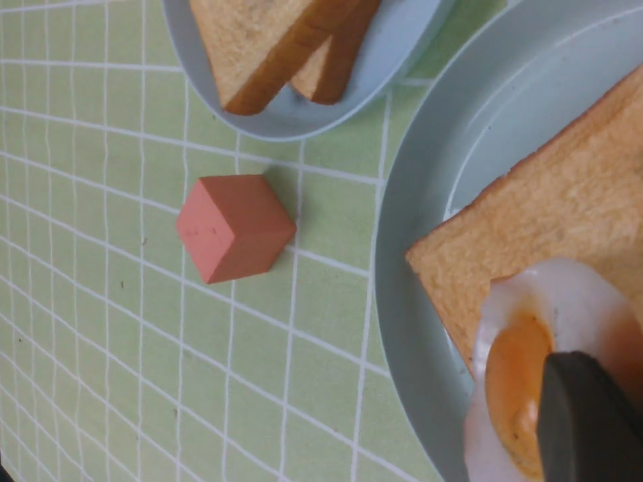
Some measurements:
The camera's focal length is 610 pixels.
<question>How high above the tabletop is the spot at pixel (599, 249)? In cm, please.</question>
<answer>1.8 cm</answer>
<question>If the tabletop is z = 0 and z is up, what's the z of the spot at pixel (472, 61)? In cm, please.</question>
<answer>1.5 cm</answer>
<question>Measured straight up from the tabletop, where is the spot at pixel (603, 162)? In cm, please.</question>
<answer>1.8 cm</answer>
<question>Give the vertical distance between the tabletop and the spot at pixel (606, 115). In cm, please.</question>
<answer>1.8 cm</answer>
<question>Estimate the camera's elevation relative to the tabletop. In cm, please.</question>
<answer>18.6 cm</answer>
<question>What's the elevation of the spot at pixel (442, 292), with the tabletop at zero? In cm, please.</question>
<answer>1.9 cm</answer>
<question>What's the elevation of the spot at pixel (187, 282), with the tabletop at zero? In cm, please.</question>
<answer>0.0 cm</answer>
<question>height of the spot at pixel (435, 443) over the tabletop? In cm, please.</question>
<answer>2.1 cm</answer>
